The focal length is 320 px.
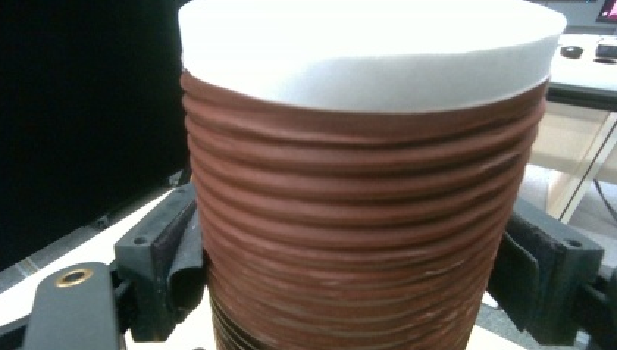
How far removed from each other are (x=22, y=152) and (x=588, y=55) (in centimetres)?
180.0

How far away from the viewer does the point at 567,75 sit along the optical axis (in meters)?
1.063

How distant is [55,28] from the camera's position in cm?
68.9

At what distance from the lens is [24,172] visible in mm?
697

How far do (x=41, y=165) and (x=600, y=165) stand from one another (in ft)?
5.825

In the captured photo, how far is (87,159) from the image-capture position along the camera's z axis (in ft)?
2.639

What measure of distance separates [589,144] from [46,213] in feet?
5.680

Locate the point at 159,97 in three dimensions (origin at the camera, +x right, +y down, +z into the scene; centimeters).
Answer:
(-43.4, -22.4, 92.2)

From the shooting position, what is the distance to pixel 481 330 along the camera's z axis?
1.466 feet

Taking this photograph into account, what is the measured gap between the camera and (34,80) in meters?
0.664

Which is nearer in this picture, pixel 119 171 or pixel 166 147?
pixel 119 171

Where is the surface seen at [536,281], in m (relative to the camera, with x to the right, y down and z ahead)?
(0.049, 0.023, 0.069)

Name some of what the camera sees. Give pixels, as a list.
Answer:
- top cup [363, 205]

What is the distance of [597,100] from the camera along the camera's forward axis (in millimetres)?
761

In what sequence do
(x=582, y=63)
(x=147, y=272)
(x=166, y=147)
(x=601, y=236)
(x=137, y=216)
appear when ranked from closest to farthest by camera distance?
(x=147, y=272), (x=137, y=216), (x=166, y=147), (x=582, y=63), (x=601, y=236)

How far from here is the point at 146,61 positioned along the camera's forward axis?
0.865m

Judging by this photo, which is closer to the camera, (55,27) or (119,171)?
(55,27)

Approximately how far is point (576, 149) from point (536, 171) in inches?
29.46
